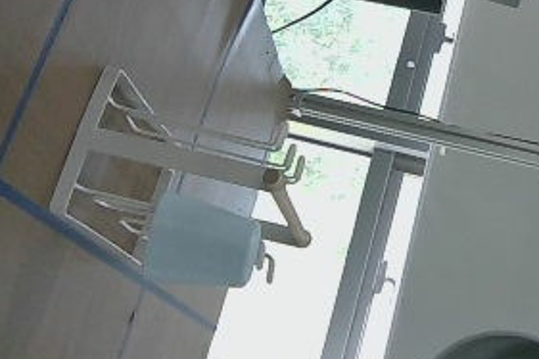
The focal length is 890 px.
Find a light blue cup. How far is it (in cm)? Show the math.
Location: (202, 242)
Edge pixels: (146, 236), (262, 246)
Size in pixels = √((262 - 146)² + (246 - 236)²) = 116 px
Actual size ≈ 9.8 cm
Distance = focal length × actual size / size in pixels = 890 × 9.8 / 116 = 75.2 cm
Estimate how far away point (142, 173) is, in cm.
91.0
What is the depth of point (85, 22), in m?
0.711
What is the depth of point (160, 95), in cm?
91.2
